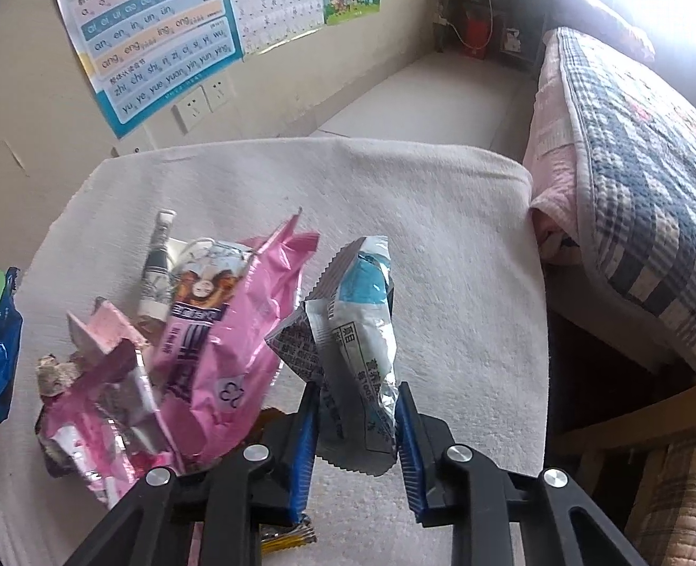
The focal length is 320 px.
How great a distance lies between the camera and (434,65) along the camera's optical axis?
1.46 metres

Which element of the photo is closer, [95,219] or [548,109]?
[95,219]

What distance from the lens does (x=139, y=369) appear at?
115 millimetres

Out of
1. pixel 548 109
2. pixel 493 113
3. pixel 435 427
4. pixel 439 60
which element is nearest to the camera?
pixel 435 427

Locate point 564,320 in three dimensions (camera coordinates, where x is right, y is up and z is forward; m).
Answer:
(0.254, -0.038, 0.317)

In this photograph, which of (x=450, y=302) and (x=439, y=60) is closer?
(x=450, y=302)

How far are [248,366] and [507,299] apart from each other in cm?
16.5

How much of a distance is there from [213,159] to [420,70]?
1582mm

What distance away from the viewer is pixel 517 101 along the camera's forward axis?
1.24 metres

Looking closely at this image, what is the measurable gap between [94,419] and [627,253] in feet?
1.16

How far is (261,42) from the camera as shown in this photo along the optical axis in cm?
68.8

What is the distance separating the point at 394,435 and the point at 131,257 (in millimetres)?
264

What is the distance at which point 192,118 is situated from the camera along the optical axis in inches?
25.59

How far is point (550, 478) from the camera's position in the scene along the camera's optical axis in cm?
5.6

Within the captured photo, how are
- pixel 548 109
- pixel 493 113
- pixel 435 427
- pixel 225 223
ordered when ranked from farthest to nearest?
pixel 493 113 → pixel 548 109 → pixel 225 223 → pixel 435 427

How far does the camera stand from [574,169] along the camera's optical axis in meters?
0.22

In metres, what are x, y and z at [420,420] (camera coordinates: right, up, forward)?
(0.021, -0.040, 0.087)

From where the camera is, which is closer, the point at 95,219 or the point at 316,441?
the point at 316,441

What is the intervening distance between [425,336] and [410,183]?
133 mm

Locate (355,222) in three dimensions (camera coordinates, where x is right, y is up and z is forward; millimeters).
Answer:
(5, 45, 237)

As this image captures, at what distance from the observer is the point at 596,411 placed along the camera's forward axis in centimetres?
35.1

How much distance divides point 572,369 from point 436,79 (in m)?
1.52

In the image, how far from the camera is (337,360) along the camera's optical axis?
99 millimetres
